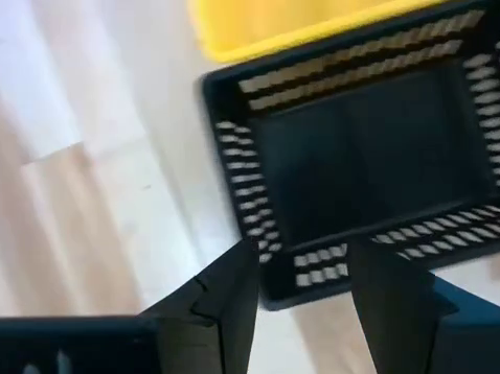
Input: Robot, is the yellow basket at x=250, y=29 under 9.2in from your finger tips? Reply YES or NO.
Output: YES
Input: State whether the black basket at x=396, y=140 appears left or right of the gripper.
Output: right
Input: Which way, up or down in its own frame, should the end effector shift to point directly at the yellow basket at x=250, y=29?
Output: up
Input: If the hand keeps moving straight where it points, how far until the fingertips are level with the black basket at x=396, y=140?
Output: 10.2cm
